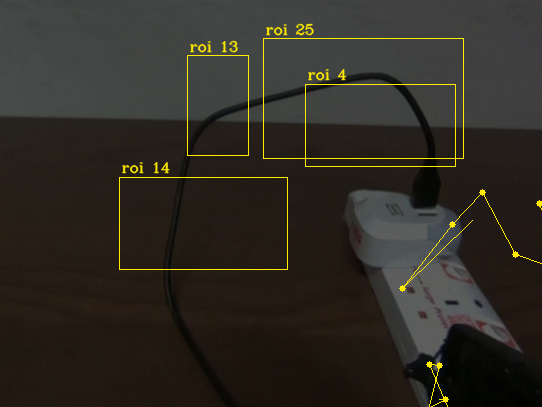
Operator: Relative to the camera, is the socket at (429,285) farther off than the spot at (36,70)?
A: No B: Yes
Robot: A
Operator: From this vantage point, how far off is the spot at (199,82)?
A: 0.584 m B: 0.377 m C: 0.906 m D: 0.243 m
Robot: A
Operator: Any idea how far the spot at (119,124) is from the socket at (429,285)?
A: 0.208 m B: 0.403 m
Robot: B
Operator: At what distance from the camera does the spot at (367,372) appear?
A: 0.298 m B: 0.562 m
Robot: A
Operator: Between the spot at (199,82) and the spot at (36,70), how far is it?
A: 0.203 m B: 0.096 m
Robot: A
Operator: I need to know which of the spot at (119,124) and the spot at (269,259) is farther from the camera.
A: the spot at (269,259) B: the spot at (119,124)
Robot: B
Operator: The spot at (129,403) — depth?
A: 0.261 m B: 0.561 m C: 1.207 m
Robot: A
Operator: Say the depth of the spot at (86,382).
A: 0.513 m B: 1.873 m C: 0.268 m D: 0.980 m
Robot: C
